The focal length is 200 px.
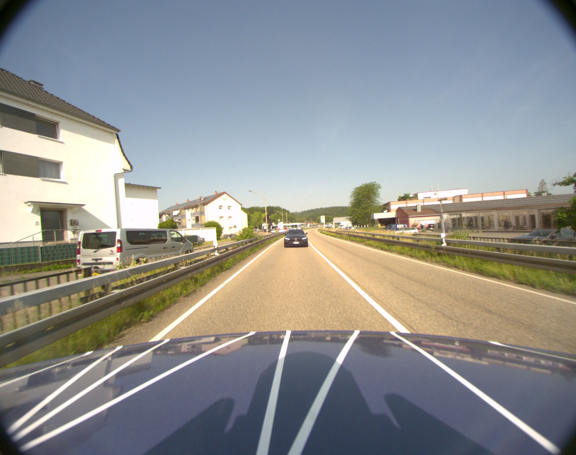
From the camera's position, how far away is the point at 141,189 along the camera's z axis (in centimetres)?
3592

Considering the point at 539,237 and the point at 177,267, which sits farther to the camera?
the point at 539,237

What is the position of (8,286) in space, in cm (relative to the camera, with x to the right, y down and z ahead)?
(-1146, 231, 826)

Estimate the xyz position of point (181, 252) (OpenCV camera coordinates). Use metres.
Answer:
(-5.59, 1.17, 10.53)

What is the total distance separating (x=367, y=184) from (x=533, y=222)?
3771 cm

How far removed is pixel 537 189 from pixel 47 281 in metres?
96.2

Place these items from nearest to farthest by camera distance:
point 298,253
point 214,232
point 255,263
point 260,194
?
point 255,263 < point 298,253 < point 260,194 < point 214,232

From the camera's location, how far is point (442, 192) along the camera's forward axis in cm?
7034

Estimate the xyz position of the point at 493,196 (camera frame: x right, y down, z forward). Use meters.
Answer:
(61.08, -9.96, 60.63)

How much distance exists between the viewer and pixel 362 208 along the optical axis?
66417mm

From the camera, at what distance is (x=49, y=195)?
13378mm

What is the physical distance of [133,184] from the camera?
1337 inches

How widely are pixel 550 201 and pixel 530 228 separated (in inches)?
689

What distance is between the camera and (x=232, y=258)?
29.1 feet

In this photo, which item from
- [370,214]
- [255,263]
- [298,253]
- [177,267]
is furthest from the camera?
[370,214]

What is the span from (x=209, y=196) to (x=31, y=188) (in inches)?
1549

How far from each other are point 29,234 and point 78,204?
124 inches

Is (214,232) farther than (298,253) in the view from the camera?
Yes

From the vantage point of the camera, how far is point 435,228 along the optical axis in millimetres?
40935

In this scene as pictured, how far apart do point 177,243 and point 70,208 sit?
10328 mm

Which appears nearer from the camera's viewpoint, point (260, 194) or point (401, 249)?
point (401, 249)

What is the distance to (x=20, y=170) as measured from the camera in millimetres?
12313

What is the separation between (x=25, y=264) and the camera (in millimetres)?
9971
